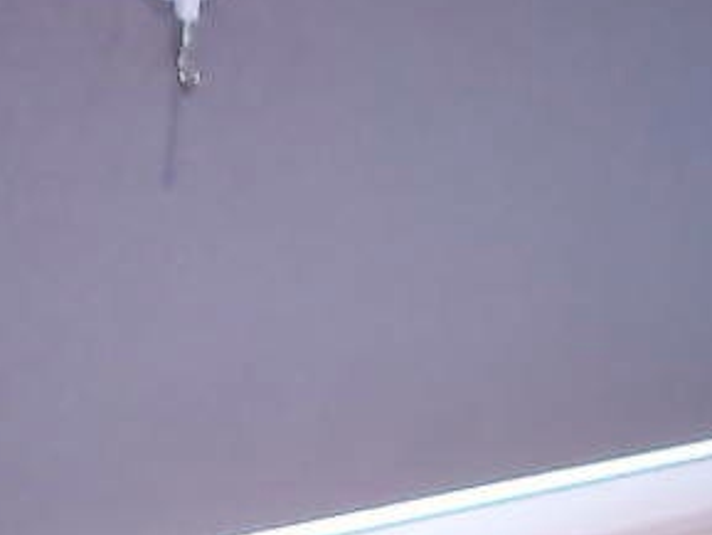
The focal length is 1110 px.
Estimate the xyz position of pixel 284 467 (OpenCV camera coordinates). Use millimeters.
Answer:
(-28, 78, 433)

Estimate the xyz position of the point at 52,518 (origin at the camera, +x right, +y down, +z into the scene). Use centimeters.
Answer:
(-10.6, 8.8, 38.2)

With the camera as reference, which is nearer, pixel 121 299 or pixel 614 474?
pixel 121 299

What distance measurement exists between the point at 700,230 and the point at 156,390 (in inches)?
9.70

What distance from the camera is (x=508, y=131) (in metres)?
0.401

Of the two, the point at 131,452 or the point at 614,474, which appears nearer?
the point at 131,452

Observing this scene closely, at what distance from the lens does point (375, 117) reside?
366mm

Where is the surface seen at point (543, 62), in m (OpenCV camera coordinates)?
(0.063, -0.069, 0.392)

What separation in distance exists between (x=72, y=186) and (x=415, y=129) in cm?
11.9

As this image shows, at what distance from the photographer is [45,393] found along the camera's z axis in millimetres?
353

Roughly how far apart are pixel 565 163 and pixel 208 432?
0.164m

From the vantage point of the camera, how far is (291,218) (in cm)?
36.9

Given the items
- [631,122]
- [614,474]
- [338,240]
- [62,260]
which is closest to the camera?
[62,260]

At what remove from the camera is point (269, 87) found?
1.110 ft

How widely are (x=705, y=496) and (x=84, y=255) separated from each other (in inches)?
14.93

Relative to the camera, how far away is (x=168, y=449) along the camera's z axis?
15.53 inches

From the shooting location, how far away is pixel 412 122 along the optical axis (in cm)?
37.5

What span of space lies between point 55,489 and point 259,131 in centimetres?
14.3

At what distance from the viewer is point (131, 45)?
0.307 meters

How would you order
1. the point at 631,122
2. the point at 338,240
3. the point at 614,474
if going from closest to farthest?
1. the point at 338,240
2. the point at 631,122
3. the point at 614,474

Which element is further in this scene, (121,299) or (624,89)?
(624,89)

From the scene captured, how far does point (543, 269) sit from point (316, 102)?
0.464 ft

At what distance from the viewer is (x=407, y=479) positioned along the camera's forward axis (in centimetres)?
47.9
